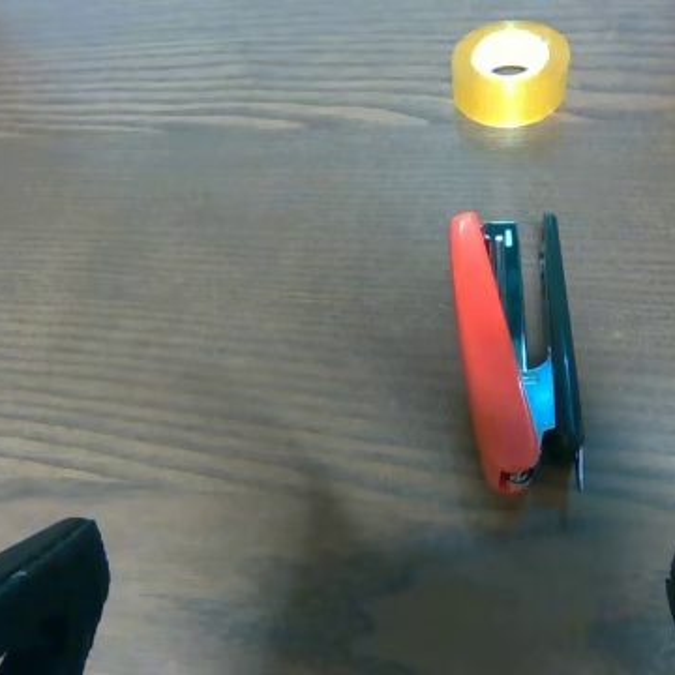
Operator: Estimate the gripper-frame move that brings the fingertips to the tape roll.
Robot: It's 6.0 centimeters right, 6.7 centimeters up and 23.5 centimeters forward.
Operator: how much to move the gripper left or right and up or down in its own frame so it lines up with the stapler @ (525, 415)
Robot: Aligning the claw with the stapler @ (525, 415) in the gripper frame takes 4.2 centimeters right and 2.6 centimeters down.
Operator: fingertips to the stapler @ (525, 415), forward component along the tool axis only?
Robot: About 7.9 centimeters.
